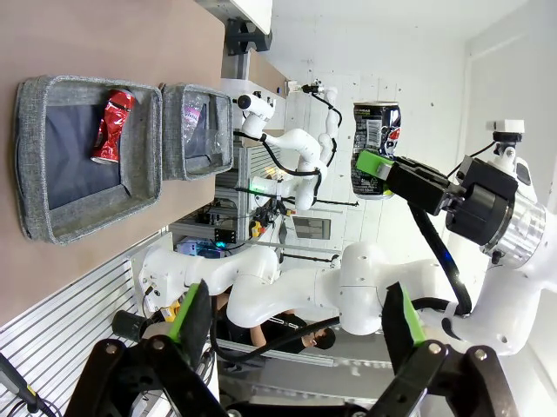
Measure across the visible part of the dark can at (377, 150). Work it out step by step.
Physical size ≈ 4.7 cm
Edge pixels: (352, 149), (393, 151)
Size in the image = √((393 − 352)² + (151 − 149)²) = 41 px
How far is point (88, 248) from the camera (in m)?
0.488
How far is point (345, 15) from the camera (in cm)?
310.3
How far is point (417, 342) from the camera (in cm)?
10.0
